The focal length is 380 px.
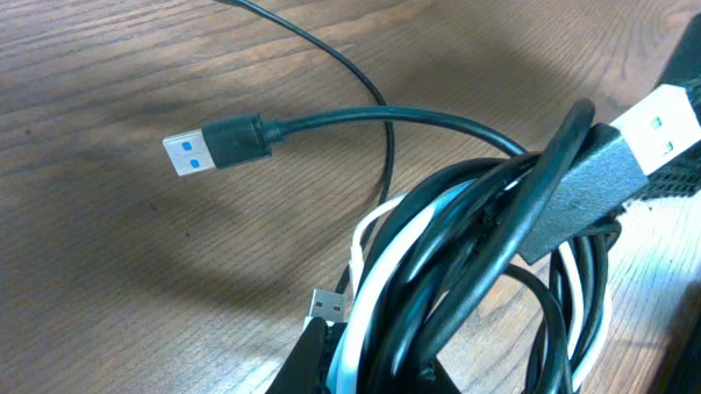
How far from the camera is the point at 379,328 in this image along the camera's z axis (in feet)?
0.261

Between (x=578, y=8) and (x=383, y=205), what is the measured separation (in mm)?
400

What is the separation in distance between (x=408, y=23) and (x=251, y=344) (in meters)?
0.298

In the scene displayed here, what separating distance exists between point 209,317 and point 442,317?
183mm

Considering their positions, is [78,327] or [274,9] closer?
[78,327]

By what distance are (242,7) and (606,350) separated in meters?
0.401

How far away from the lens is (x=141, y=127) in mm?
239

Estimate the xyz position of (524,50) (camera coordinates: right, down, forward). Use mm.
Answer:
(185, -155, 392)

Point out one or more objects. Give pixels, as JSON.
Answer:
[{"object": "cables", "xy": [485, 217]}]

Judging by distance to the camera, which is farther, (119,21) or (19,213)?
(119,21)

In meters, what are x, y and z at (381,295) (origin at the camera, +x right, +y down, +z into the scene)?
(0.007, 0.022, 0.082)

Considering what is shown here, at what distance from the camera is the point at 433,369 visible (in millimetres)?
63

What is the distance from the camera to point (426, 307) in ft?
0.252

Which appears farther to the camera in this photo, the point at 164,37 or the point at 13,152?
the point at 164,37

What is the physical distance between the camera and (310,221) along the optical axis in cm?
25.7

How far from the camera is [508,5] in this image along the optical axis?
0.407 meters

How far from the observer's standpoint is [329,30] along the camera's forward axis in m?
0.313

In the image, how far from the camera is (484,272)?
7.4cm
